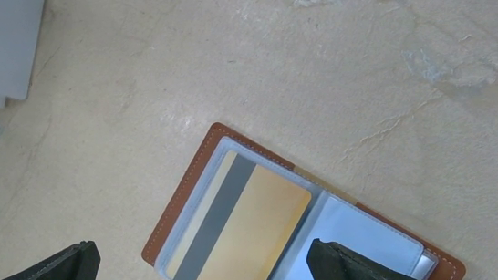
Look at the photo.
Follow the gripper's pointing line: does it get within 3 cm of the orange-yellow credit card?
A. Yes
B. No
B.
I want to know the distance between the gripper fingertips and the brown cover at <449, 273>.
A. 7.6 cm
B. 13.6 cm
B.
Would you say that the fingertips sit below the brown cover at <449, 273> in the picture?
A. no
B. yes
A.
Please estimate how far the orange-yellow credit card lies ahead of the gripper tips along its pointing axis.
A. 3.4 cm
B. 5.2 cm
B.
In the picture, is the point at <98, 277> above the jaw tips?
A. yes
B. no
B.
